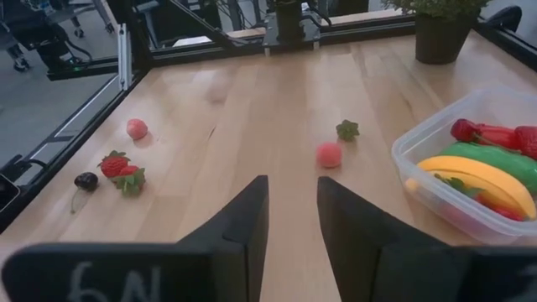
<question>Suppose the banana is to be moved into the pink fruit at (x=137, y=127)'s column of the photo. Is the needed shift toward the left?</question>
<answer>Yes</answer>
<question>To pan the camera from the banana toward the pink fruit at (x=137, y=127), which way should it not turn, right or left?</question>
<answer>Right</answer>
<question>Which fits the blank to make this false, closer to or farther from: 'the banana is ___ the camera than the pink fruit at (x=137, y=127)'?</question>
<answer>Farther from</answer>
<question>Would the pink fruit at (x=137, y=127) need a longer hook than the banana to pull it in to the camera?</question>
<answer>Yes</answer>
<question>Reading the photo as a north-up map, which of the banana or the pink fruit at (x=137, y=127) would you reach first when walking in from its northern edge?</question>
<answer>The pink fruit</answer>
